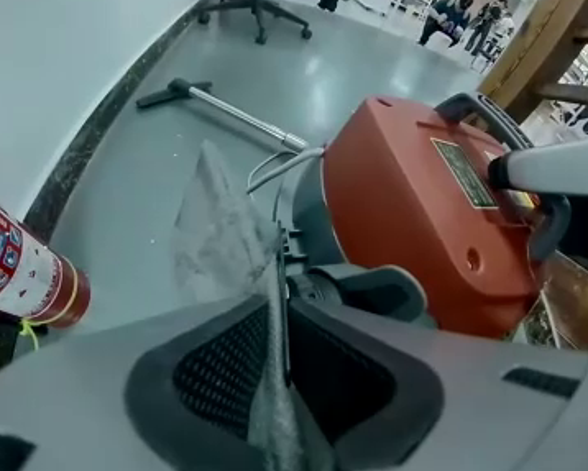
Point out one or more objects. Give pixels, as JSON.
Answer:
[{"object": "thin grey sheet", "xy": [286, 463]}]

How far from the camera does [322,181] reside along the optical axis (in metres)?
0.19

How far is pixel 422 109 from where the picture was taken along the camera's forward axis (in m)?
0.17

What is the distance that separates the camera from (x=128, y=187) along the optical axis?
505mm

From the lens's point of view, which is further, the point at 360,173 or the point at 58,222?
the point at 58,222

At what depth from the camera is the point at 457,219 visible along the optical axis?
0.12 m

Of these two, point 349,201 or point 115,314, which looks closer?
point 349,201

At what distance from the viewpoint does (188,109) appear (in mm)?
657

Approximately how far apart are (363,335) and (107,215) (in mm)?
582

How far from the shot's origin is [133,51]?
0.55 m

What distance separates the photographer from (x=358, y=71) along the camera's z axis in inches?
45.98

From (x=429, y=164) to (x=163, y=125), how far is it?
70.9 cm

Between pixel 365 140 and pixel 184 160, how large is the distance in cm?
55.9

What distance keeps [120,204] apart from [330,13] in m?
2.41

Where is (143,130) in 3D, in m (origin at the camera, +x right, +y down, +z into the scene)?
(-0.425, -0.282, 0.579)

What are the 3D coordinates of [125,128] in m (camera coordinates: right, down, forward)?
(-0.478, -0.285, 0.563)

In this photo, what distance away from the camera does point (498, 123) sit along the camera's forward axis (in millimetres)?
138

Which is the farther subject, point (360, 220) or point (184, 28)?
point (184, 28)
